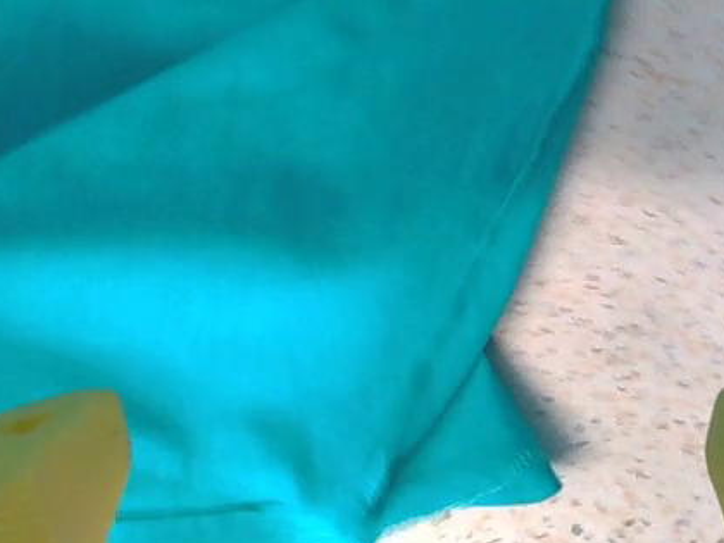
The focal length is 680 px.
forward reach from fingertips to the hem seen at (518, 490) (mm) = 93
the hem seen at (518, 490) alignment move from the tool axis (mm) = right: 37 and down: 130
